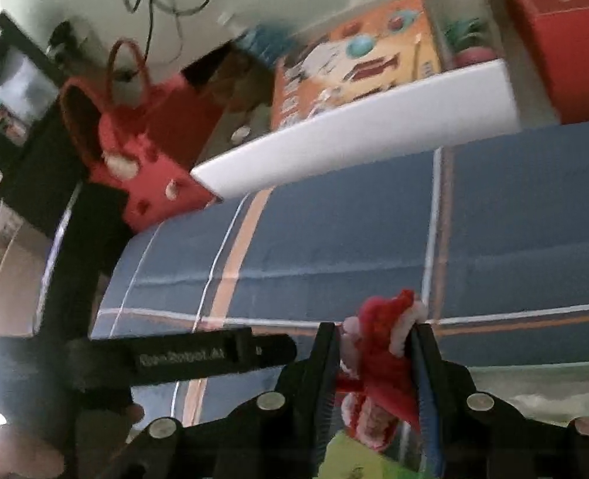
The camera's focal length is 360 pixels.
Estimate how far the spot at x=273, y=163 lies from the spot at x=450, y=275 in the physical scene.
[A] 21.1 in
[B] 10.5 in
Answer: [B]
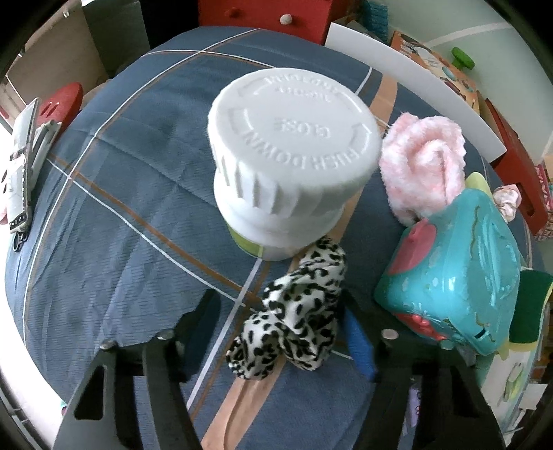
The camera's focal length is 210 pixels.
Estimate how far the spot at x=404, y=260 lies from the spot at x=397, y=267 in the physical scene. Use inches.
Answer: 0.3 in
